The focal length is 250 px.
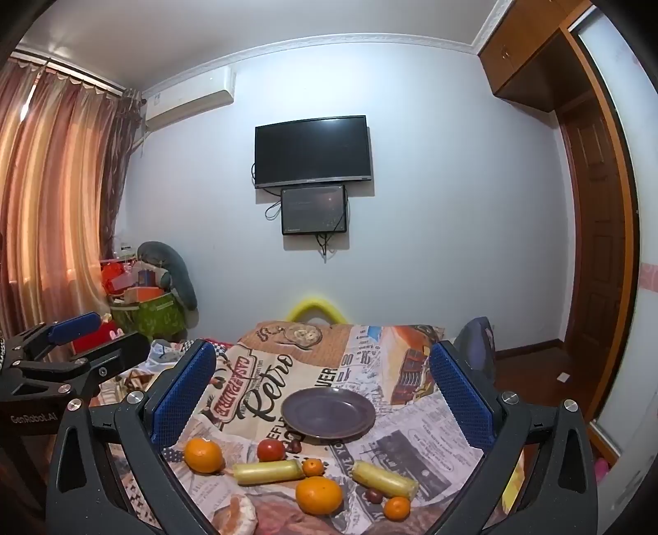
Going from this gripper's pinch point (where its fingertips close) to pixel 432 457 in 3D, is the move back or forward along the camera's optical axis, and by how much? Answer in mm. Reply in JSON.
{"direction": "forward", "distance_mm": 194}

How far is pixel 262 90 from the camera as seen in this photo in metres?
1.473

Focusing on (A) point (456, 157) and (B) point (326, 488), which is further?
(A) point (456, 157)

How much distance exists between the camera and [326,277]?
63.17 inches

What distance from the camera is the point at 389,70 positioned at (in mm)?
1340

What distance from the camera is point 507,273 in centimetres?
144.3

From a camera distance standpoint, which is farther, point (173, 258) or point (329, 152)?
point (173, 258)

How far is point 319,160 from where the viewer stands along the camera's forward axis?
1.439 metres

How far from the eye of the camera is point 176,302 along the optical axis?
1.626 m

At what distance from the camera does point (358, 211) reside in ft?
4.995

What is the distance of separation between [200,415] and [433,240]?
151.0cm

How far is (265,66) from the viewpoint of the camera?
56.53 inches

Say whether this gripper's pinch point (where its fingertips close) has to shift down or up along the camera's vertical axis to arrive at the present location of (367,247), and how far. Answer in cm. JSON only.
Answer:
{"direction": "up", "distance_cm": 19.1}

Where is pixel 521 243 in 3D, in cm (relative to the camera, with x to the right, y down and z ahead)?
(142.3, -20.9, 139.6)

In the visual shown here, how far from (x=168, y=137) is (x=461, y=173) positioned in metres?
2.249

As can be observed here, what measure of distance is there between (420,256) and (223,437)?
56.78 inches

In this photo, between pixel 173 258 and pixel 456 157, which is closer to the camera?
pixel 456 157

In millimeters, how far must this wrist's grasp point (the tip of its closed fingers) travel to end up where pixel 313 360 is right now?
635

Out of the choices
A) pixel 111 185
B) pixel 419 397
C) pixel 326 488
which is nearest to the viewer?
pixel 326 488

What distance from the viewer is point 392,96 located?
137.6 cm

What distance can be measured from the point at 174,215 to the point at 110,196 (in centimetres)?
67.1

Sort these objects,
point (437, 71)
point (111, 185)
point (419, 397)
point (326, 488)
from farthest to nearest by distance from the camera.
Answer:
point (111, 185) > point (437, 71) > point (419, 397) > point (326, 488)

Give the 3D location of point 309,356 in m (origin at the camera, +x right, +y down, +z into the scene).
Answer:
(-0.037, 0.252, 0.739)

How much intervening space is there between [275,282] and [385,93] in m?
1.501

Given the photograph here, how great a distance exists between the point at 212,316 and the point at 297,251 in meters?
0.813

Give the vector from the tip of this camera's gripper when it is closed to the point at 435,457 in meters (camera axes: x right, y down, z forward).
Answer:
(0.195, 0.282, 0.190)

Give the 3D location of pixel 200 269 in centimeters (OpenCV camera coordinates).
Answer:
(-87.9, -2.1, 170.3)
